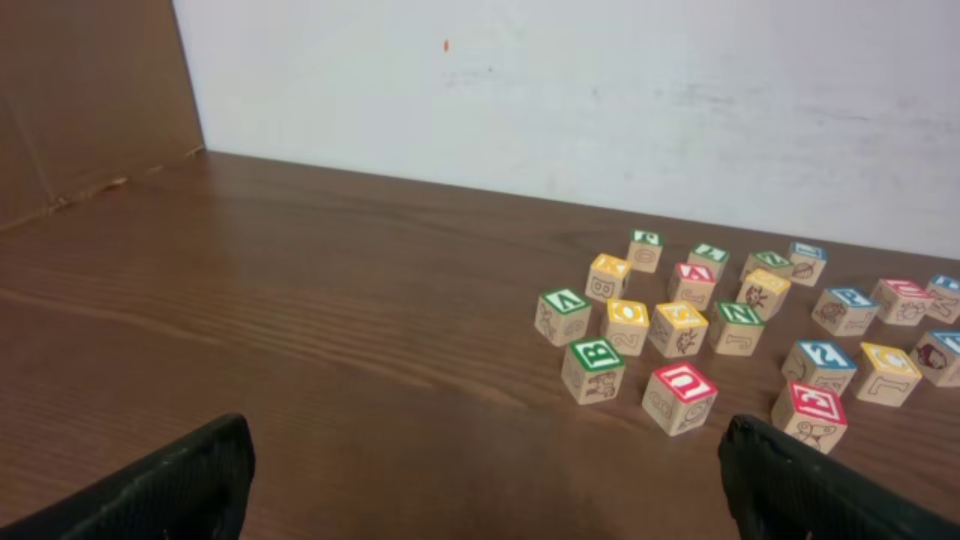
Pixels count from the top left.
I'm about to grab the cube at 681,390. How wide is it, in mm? 44
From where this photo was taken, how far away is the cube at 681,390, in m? 0.300
